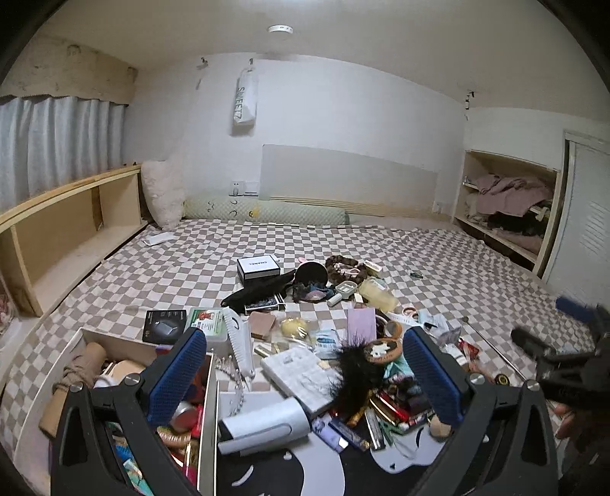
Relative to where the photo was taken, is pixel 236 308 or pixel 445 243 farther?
pixel 445 243

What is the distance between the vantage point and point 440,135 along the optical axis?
3.994ft

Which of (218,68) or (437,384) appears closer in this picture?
(437,384)

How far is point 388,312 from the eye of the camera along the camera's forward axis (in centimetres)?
60.3

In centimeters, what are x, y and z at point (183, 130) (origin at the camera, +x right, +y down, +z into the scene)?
(-66.1, -72.8, 103.2)

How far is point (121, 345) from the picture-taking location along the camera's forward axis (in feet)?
0.909

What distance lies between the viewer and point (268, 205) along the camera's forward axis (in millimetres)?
1215

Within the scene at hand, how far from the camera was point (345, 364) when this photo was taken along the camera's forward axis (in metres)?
0.381

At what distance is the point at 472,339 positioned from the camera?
0.503 metres

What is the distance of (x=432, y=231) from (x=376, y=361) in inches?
47.43

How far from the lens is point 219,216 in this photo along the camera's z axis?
3.750 feet

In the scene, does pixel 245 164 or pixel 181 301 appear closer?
pixel 181 301

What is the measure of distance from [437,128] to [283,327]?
1.567 meters

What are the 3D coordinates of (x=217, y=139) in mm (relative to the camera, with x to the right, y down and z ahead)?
(-462, -665, 1096)

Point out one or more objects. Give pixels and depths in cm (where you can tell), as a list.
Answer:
- open white box [207, 427]: 21.6 cm
- black feather puff [357, 375]: 36.1 cm
- green bolster [267, 212]: 119.4 cm
- wooden shelf [65, 232]
- open closet [507, 210]
- Chanel box [257, 267]: 69.4 cm

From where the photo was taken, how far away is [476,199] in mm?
1278

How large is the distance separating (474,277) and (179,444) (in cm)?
111.8

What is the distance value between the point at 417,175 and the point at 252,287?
1.312 meters
